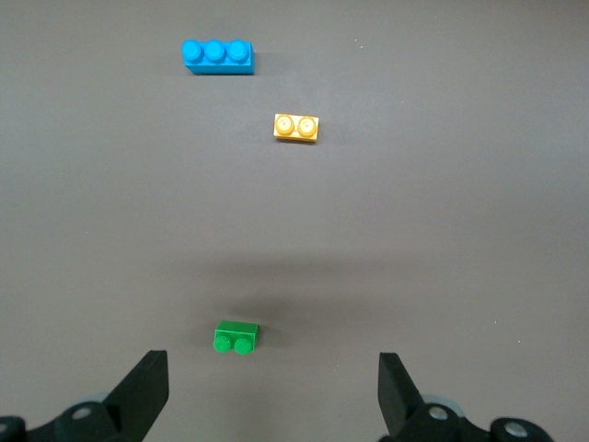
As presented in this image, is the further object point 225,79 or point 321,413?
point 321,413

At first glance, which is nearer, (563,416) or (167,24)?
(167,24)

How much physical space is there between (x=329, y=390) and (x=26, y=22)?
2.418 feet

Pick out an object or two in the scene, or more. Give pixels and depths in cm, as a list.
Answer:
- green two-stud brick (236, 337): 54.5 cm

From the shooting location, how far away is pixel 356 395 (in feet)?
1.976

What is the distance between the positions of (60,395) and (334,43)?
73.0 centimetres

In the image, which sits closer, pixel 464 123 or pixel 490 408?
pixel 464 123

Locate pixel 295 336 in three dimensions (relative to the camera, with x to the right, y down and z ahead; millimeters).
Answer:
(-2, 184, 587)

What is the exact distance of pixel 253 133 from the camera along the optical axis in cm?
54.3

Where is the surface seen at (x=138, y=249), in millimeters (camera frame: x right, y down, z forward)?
(-254, 38, 568)

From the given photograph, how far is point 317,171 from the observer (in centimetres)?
55.0

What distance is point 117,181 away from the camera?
55.2cm

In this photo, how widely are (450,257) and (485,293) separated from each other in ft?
0.280

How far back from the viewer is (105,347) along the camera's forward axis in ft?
1.944

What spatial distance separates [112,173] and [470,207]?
22.09 inches

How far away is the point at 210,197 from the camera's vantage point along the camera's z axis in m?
0.556

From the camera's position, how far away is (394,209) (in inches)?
21.94

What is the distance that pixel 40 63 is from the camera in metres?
0.529
